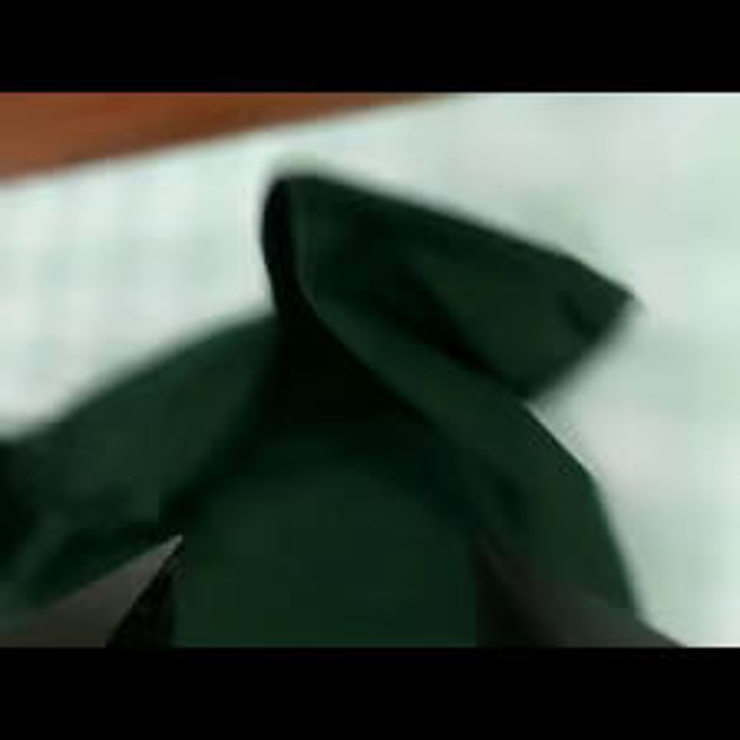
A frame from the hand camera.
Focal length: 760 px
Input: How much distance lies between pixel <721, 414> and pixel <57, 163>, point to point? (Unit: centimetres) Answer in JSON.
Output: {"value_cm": 48.3}
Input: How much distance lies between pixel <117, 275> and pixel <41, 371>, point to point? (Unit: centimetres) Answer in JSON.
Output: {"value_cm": 10.4}
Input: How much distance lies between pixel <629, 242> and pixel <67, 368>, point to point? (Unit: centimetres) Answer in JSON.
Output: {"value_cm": 39.6}
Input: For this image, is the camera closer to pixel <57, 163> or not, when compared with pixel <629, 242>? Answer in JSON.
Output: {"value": false}
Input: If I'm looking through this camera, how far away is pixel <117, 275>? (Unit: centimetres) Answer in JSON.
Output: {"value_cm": 53.8}
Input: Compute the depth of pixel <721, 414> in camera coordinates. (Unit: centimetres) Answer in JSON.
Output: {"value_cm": 32.2}
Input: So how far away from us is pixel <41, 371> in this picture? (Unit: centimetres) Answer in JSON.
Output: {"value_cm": 58.0}
